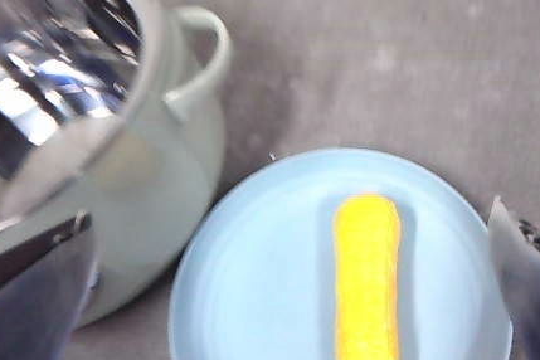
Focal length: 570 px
In a selfie-style mirrored version of this photo, is the corn on the right side?
No
Hand placement for shoving the corn toward the gripper: left or right side of it, from the camera's view?
Right
